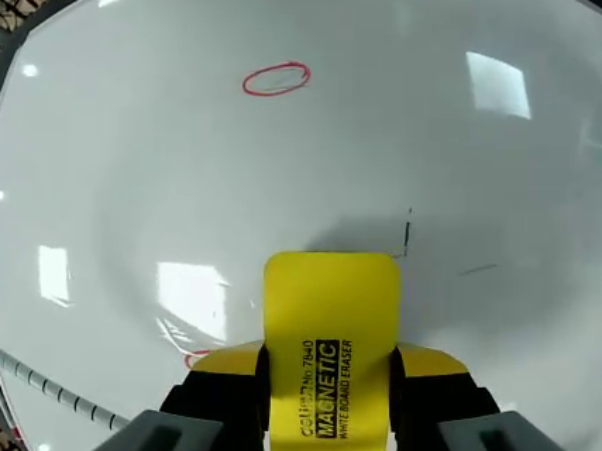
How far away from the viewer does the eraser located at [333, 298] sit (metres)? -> 0.095 metres
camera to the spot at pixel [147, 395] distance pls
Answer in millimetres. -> 154 millimetres
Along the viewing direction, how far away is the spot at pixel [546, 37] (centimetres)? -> 13.1 centimetres
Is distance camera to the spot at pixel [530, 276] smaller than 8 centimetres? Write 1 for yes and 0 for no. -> 0
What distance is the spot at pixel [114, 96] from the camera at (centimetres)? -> 16.6 centimetres
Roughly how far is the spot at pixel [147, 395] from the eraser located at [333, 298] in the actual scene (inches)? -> 6.1 inches
